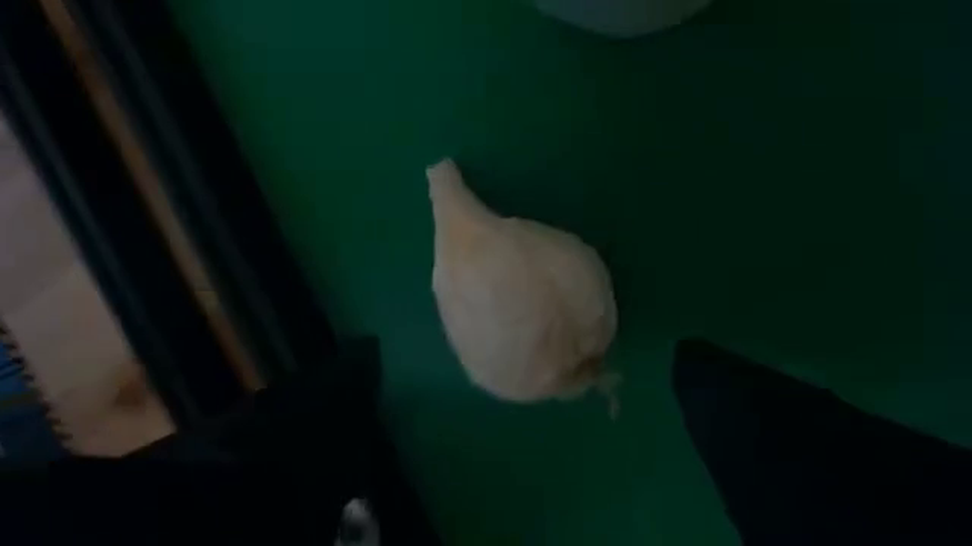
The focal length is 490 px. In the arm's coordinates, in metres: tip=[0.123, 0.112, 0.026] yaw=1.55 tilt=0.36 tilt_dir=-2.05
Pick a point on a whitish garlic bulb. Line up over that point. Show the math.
Whitish garlic bulb: at (524, 304)
Spot straight below the gripper: (550, 340)
Error right in the picture ≈ -0.007 m
Error up in the picture ≈ 0.009 m
Picture right, in the arm's axes = (cos(yaw), sin(yaw)) = (cos(1.55), sin(1.55)) = (0.021, 1.000)
Picture up, in the arm's axes = (-sin(yaw), cos(yaw)) = (-1.000, 0.021)
Move = error right * picture right + error up * picture up = -0.007 * (0.021, 1.000) + 0.009 * (-1.000, 0.021) = (-0.009, -0.007) m
New position = tip + move = (0.123, 0.112) + (-0.009, -0.007) = (0.114, 0.105) m
Distance to move = sqrt((-0.009)^2 + (-0.007)^2) = 0.011 m
Lined up before moving (within 0.02 m)? 0.011 < 0.02, so yes
